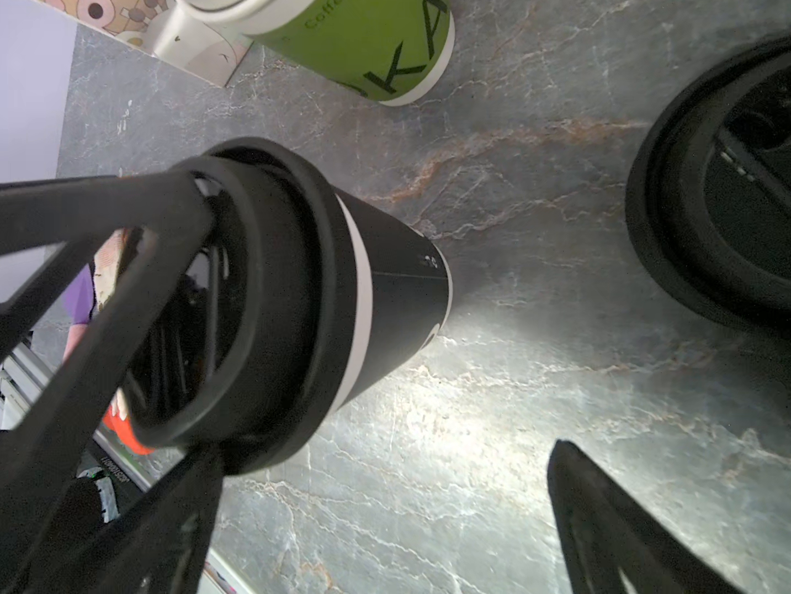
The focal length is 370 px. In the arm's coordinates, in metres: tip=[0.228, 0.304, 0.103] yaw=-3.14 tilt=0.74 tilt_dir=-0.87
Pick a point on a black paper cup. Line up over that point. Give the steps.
Black paper cup: pixel (365, 286)
Where the gripper would land: (486, 383)
Gap right in the image ~ -0.002 m
Gap up in the image ~ 0.042 m
Image right, in the arm's axes = (cos(yaw), sin(yaw)) = (cos(-3.14), sin(-3.14)) = (-1.000, -0.002)
Image up, in the arm's axes = (-sin(yaw), cos(yaw)) = (0.002, -1.000)
Move = gap right * image right + gap up * image up = -0.002 * (-1.000, -0.002) + 0.042 * (0.002, -1.000) = (0.002, -0.042) m
Target = tip + move = (0.228, 0.304) + (0.002, -0.042) = (0.230, 0.262) m
Distance to move = sqrt(0.002**2 + (-0.042)**2) = 0.042 m
Lined up before moving (within 0.02 m)? 0.042 >= 0.02, so no
